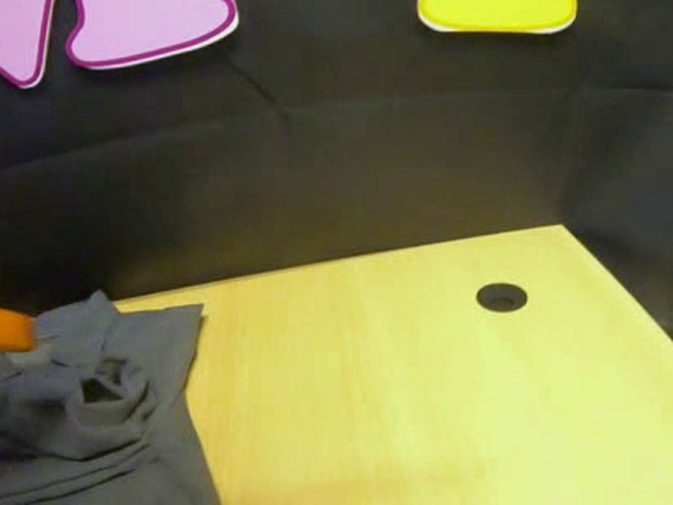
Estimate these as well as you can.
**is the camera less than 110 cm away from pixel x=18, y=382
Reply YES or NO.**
YES.

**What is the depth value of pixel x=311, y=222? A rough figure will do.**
About 61 cm.

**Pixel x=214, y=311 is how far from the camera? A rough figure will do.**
About 62 cm.

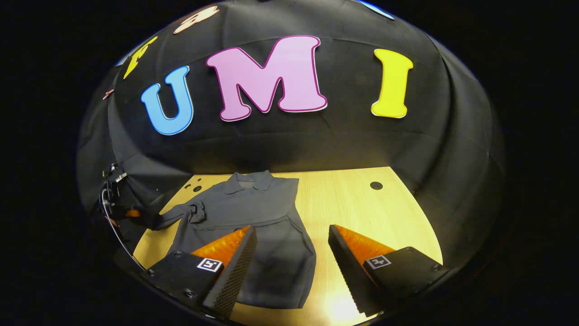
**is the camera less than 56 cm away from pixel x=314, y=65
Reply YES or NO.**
YES.

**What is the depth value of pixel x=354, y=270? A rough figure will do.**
About 7 cm.

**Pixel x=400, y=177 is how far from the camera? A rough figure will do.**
About 63 cm.

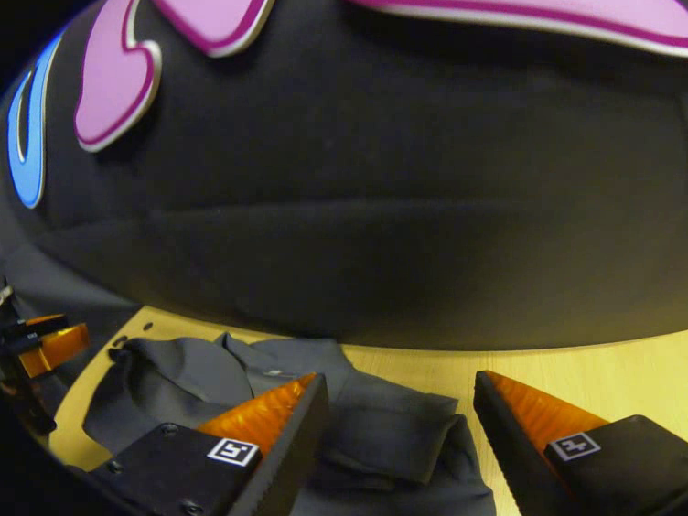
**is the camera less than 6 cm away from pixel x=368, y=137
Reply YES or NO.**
NO.

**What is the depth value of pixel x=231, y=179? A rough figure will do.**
About 17 cm.

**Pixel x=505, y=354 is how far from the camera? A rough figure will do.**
About 29 cm.

